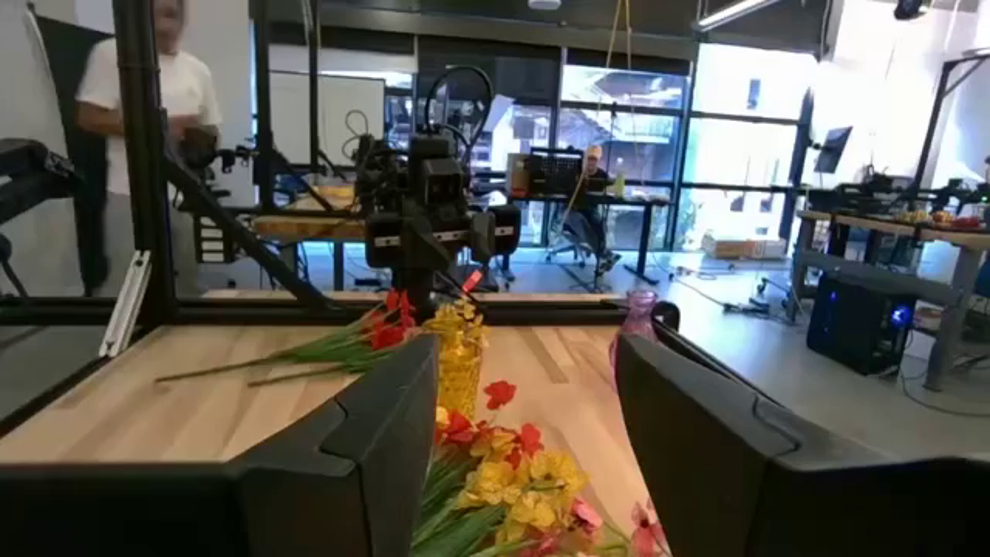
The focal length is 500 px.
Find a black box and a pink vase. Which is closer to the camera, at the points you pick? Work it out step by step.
Black box: at (863, 314), depth ≈ 278.9 cm
Pink vase: at (641, 299), depth ≈ 59.3 cm
Depths: 59.3 < 278.9
Closer to the camera: pink vase
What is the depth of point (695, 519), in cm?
7.7
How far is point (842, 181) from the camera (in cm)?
375.0
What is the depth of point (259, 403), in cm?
50.8
